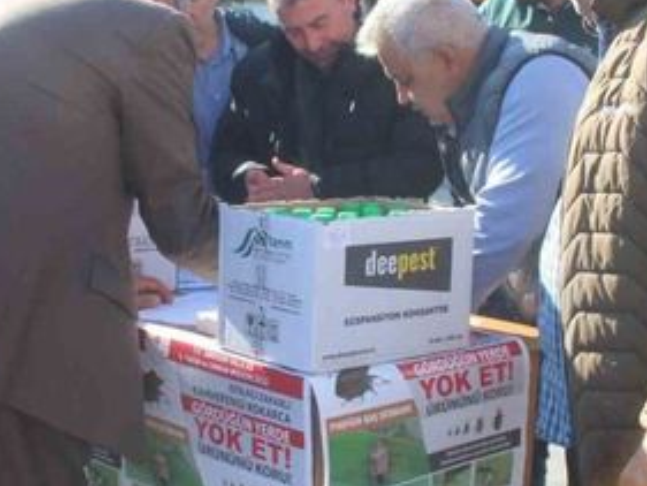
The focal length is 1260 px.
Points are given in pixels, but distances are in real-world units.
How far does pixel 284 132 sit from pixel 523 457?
68.1 inches

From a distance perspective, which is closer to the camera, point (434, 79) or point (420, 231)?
point (420, 231)

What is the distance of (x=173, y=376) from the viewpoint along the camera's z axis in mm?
2546

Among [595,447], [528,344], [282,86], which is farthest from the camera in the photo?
[282,86]

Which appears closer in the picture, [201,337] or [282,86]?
[201,337]

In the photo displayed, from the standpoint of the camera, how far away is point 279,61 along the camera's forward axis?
4038 mm

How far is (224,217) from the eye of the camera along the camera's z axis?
2429 millimetres

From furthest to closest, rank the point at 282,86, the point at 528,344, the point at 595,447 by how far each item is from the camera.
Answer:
the point at 282,86
the point at 528,344
the point at 595,447

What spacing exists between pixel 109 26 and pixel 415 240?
0.73m

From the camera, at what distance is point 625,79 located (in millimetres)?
2027

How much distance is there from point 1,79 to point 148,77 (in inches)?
11.0

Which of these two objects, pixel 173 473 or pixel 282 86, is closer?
pixel 173 473

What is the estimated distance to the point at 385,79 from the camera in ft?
12.7

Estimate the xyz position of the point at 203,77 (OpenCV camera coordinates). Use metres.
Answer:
(-0.43, -0.60, 4.50)

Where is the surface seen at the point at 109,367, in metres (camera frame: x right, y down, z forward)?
(-0.41, 0.24, 2.43)

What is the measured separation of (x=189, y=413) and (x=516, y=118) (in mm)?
985

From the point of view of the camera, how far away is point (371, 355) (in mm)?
2305

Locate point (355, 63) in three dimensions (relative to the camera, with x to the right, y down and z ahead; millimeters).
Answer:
(99, -554, 3852)

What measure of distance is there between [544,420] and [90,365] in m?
1.06

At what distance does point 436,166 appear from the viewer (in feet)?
12.6

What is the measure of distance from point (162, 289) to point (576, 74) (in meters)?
1.10

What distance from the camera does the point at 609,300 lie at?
200 cm

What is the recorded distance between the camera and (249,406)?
2343mm
